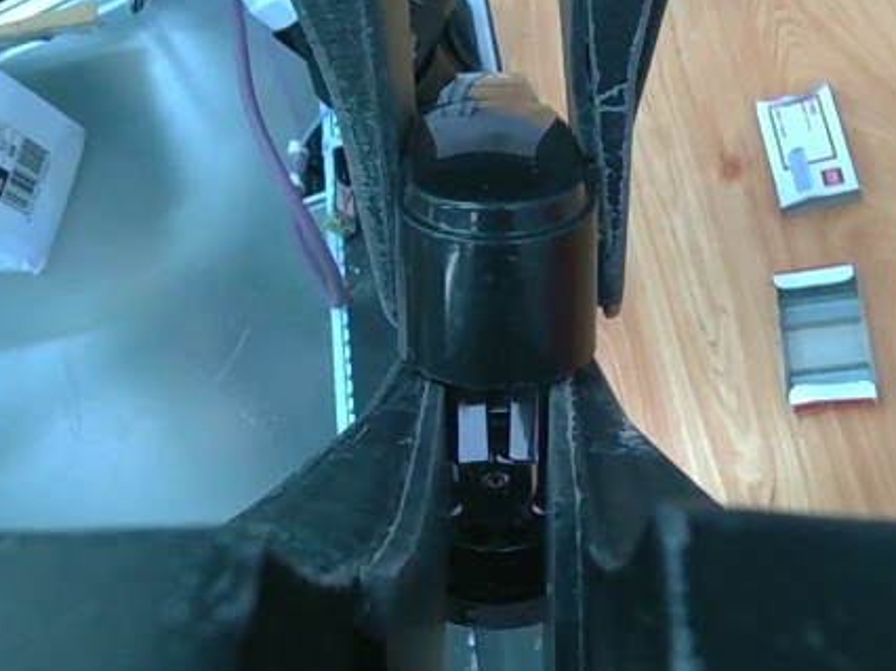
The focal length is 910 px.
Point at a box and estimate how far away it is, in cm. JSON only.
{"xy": [798, 120], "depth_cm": 47.2}
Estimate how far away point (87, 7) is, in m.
0.74
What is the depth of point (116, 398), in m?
0.59
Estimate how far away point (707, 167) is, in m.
0.49
